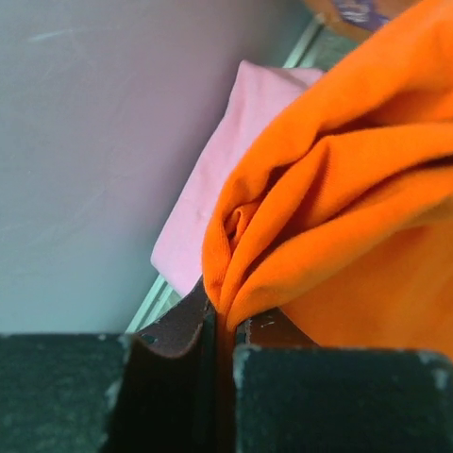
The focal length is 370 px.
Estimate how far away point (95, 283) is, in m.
0.36
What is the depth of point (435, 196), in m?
0.10
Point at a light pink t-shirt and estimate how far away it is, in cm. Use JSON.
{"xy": [233, 151], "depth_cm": 31.2}
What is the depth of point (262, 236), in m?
0.10
